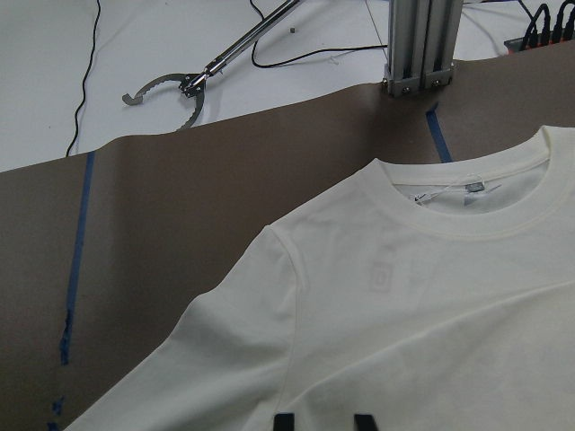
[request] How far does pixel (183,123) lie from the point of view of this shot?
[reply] 65.5 centimeters.
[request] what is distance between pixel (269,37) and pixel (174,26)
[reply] 20.2 centimeters.
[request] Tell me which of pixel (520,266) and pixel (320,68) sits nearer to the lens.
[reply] Pixel (520,266).
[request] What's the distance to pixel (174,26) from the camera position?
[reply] 78.7 centimeters.
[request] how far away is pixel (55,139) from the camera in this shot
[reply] 69.6 centimeters.
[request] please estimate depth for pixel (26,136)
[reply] 71.3 centimeters.
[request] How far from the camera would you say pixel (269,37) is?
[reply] 71.8 centimeters.
